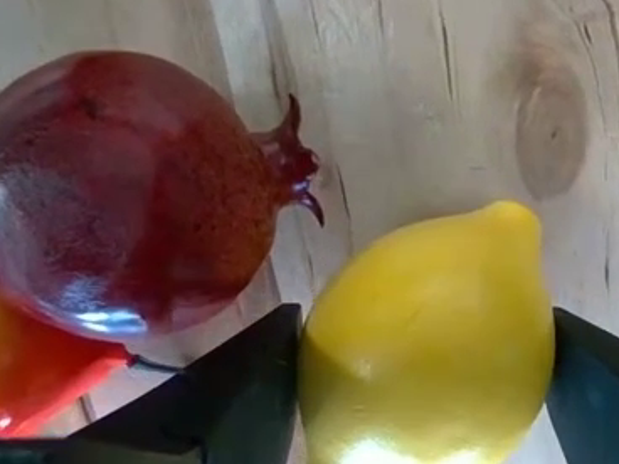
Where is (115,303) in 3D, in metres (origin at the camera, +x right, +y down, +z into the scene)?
(-0.026, 0.010, 0.076)

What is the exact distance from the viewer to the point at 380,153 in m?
0.114

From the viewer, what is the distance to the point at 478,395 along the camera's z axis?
81 millimetres

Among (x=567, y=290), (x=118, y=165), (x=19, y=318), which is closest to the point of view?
(x=118, y=165)

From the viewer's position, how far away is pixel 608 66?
11.2cm

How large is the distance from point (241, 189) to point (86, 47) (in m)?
0.054

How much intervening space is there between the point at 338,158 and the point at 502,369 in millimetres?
55

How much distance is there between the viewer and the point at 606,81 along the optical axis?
0.113 meters

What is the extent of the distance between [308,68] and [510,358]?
0.069 meters

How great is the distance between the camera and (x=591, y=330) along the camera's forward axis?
0.086m

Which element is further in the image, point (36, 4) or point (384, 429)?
point (36, 4)

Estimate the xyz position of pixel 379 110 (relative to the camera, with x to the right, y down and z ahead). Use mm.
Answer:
(15, -25, 114)

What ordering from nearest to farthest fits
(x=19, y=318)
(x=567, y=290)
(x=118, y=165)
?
(x=118, y=165) < (x=19, y=318) < (x=567, y=290)

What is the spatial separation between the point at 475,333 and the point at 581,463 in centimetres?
2.8

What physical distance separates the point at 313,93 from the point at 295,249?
33 mm

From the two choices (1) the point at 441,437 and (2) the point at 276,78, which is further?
(2) the point at 276,78

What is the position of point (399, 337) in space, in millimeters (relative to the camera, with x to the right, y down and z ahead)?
(14, 16, 83)

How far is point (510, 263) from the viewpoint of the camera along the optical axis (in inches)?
3.44

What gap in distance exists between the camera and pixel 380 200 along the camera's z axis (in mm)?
115

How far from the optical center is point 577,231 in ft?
0.380

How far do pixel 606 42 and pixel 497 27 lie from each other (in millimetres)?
25

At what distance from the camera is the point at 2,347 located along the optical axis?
9.4 cm

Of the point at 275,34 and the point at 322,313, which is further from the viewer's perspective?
the point at 275,34
